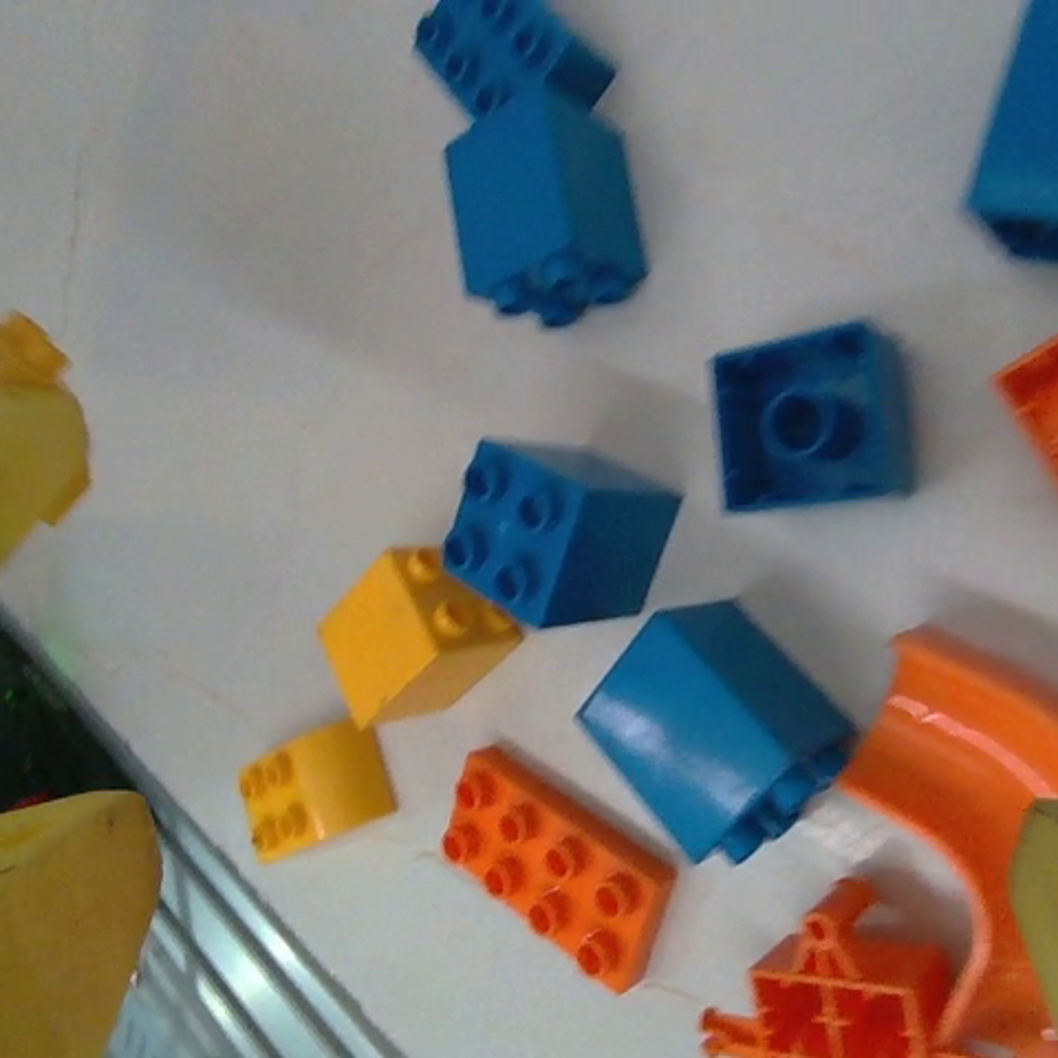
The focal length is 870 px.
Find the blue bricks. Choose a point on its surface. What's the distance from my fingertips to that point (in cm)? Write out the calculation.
Where the fingertips would meet: at (585, 838), depth ≈ 9.4 cm
Blue bricks: at (556, 530), depth ≈ 17.5 cm
Forward = object depth − fingertip depth = 17.5 − 9.4 = 8.1 cm
Right of the fingertips ≈ -0.5 cm
Down from the fingertips ≈ -3.3 cm
Distance = √(forward² + right² + down²) = √(8.1² + (-0.5)² + (-3.3)²) = 8.8 cm
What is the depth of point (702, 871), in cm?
19.8
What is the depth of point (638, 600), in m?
0.204
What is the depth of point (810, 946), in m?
0.159
